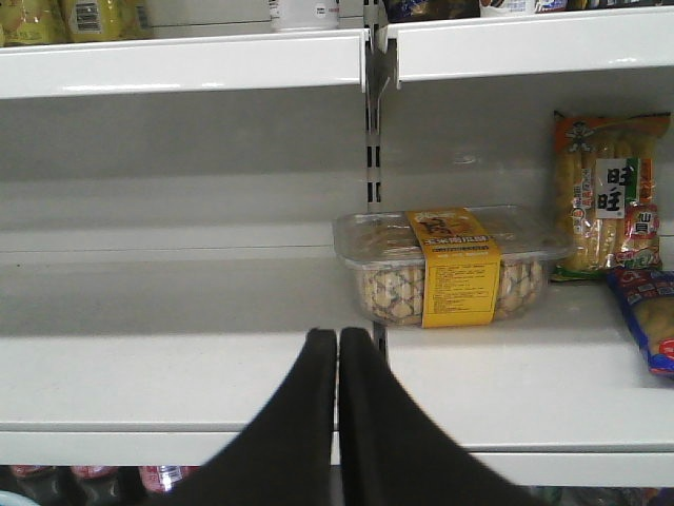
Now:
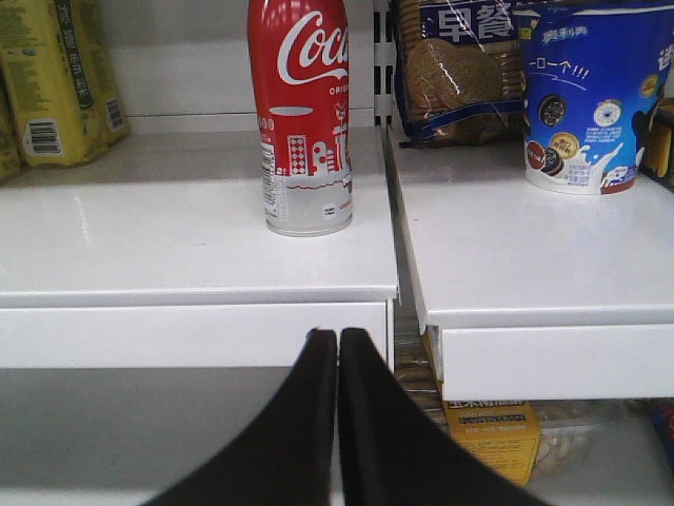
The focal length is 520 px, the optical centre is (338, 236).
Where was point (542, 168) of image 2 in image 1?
[491, 1]
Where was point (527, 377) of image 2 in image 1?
[458, 65]
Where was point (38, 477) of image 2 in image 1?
[67, 327]
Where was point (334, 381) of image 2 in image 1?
on the gripper
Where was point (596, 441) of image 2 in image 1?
[557, 297]
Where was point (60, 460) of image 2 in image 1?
[87, 317]
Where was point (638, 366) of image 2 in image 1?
[537, 51]
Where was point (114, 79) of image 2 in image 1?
out of view
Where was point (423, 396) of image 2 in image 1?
[404, 242]
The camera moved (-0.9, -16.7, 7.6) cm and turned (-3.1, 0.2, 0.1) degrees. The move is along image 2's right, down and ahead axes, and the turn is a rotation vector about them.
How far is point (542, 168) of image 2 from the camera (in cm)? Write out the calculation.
Match in image 1: (491, 1)
Lens distortion: small
Without the rotation = (491, 1) rotated by (3.1, -0.2, -0.1) degrees = (493, -34)
Shift in y = -34 − 168 = -202 px
Pixels from centre = -34 − 236 = -270 px
Depth = (focal length × move down − pixels from centre × move ahead) ÷ shift = (520 × (-16.7) − (-270) × 7.6) ÷ (-202) = (-8684 − (-2052)) ÷ (-202) = -6632 ÷ (-202) = 32.8 cm
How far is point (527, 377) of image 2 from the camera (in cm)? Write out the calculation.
Match in image 1: (458, 65)
Lens distortion: small
Without the rotation = (458, 65) rotated by (3.1, -0.2, -0.1) degrees = (458, 33)
Shift in y = 33 − 377 = -344 px
Pixels from centre = 33 − 236 = -203 px
Depth = (focal length × move down − pixels from centre × move ahead) ÷ shift = (520 × (-16.7) − (-203) × 7.6) ÷ (-344) = (-8684 − (-1542.8)) ÷ (-344) = -7141.2 ÷ (-344) = 20.8 cm
